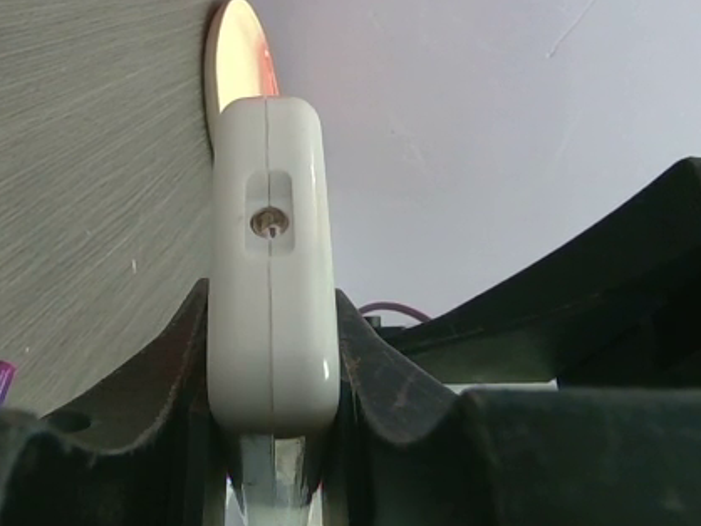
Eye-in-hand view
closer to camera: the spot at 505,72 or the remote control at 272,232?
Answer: The remote control at 272,232 is closer to the camera.
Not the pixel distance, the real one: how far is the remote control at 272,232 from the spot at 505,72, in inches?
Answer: I'd say 26.2 inches.
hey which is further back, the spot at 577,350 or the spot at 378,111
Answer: It's the spot at 378,111.
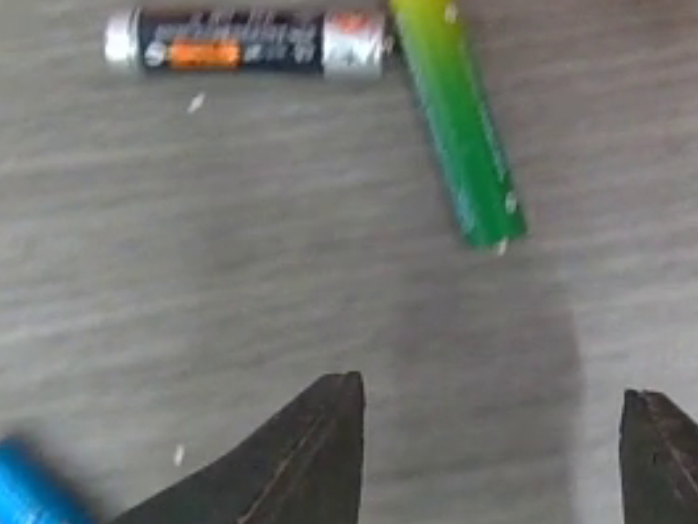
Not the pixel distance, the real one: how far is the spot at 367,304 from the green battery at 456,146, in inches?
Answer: I'd say 1.2 inches.
